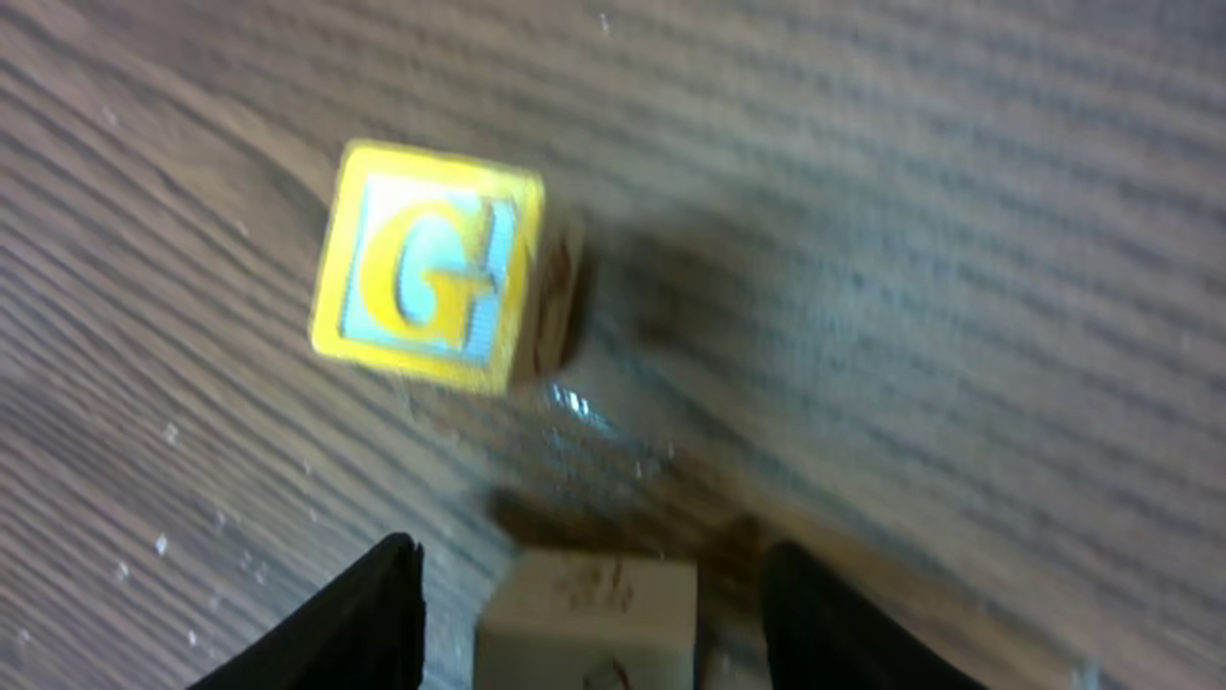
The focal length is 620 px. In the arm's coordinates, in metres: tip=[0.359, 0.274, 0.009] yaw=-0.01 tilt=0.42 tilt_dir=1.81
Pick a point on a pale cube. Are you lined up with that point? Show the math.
Pale cube: at (585, 618)
Where the gripper would land: (605, 570)
Error right in the picture ≈ -0.001 m
Error up in the picture ≈ -0.003 m
Picture right, in the arm's axes = (cos(yaw), sin(yaw)) = (cos(-0.01), sin(-0.01)) = (1.000, -0.010)
Picture up, in the arm's axes = (-sin(yaw), cos(yaw)) = (0.010, 1.000)
Move = error right × picture right + error up × picture up = -0.001 × (1.000, -0.010) + (-0.003) × (0.010, 1.000) = (-0.001, -0.003) m
Target = tip + move = (0.359, 0.274) + (-0.001, -0.003) = (0.358, 0.271) m
Length of the move = √((-0.001)² + (-0.003)²) = 0.003 m
Lined up (within 0.02 m)? 0.003 < 0.02, so yes
